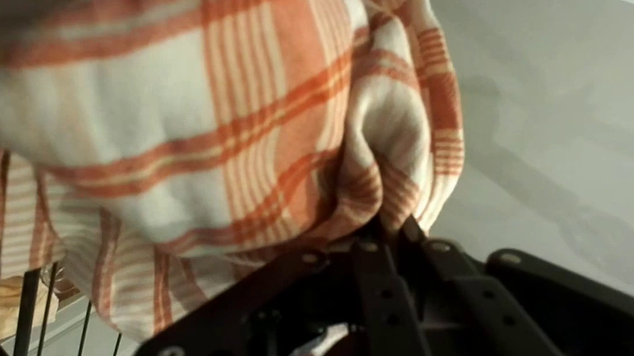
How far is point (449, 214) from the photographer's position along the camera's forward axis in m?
2.319

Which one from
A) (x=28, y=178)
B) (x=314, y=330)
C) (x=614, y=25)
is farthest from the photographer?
(x=614, y=25)

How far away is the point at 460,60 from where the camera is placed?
199.9cm

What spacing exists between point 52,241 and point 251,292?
0.117 metres

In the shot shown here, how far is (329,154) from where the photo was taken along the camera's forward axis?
0.142m

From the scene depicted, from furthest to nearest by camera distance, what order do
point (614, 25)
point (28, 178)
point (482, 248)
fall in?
point (482, 248) > point (614, 25) > point (28, 178)

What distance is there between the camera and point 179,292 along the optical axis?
0.646 ft

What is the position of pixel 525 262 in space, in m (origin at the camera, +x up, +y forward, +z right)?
(-0.023, 0.119, 0.058)

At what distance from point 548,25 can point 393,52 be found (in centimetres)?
191.5

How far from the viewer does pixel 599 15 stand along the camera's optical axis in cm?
162.7

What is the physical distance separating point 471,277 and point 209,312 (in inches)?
2.53

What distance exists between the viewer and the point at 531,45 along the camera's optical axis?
5.922 ft

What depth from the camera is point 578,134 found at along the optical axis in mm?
1844

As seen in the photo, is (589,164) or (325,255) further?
(589,164)

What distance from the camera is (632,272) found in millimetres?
1937

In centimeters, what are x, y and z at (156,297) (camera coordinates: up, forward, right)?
(-5.6, 19.4, -7.5)

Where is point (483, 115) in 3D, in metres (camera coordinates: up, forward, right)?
(0.292, 2.039, 0.781)

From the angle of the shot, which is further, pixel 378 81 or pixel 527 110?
pixel 527 110

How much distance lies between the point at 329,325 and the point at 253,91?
7.3 cm

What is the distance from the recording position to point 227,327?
0.298ft

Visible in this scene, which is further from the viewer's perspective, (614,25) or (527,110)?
(527,110)

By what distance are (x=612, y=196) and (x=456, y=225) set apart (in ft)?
2.309

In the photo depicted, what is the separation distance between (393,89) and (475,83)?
203.2 centimetres
